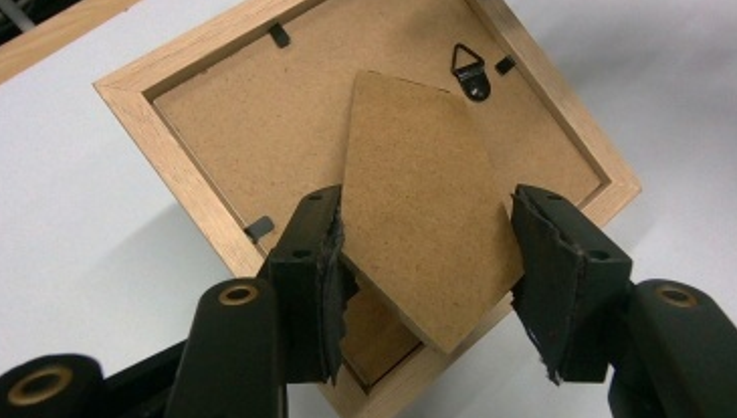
farthest of the spot at (620, 19) and the spot at (528, 279) ... the spot at (620, 19)
the spot at (713, 41) vs the spot at (643, 404) farther ... the spot at (713, 41)
the spot at (665, 126) depth value ... 0.180 m
closest between the spot at (580, 320) and the spot at (164, 261) ... the spot at (580, 320)
distance the spot at (665, 126) to the spot at (528, 279) ... 0.142 m
